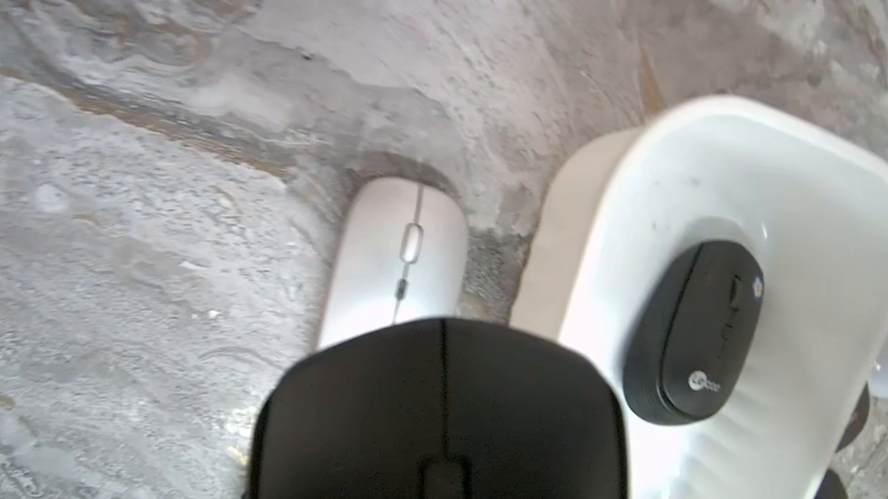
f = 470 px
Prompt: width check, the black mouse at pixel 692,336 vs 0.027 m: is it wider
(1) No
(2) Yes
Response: (2)

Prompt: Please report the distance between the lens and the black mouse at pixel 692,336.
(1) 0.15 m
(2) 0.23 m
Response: (2)

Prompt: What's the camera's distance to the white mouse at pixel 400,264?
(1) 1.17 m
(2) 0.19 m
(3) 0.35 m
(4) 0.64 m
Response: (2)

